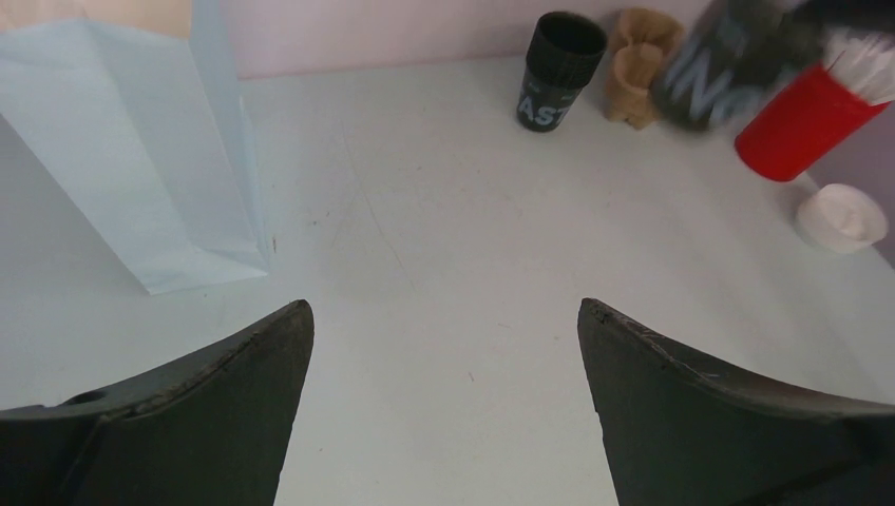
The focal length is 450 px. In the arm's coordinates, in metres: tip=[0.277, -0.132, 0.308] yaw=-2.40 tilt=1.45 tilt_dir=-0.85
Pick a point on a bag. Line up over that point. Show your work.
Bag: at (122, 102)
Spot straight below the gripper: (394, 454)
Gap right in the image ≈ -0.185 m
Gap up in the image ≈ 0.156 m
Image right, in the arm's axes = (cos(yaw), sin(yaw)) = (cos(-2.40), sin(-2.40)) = (-0.737, -0.675)
Image up, in the arm's axes = (-sin(yaw), cos(yaw)) = (0.675, -0.737)
Move = gap right · image right + gap up · image up = -0.185 · (-0.737, -0.675) + 0.156 · (0.675, -0.737) = (0.242, 0.010) m
Target = tip + move = (0.277, -0.132) + (0.242, 0.010) = (0.519, -0.122) m
Distance to move = √(0.242² + 0.010²) = 0.242 m
Lined up already (within 0.02 m)? 0.242 ≥ 0.02, so no
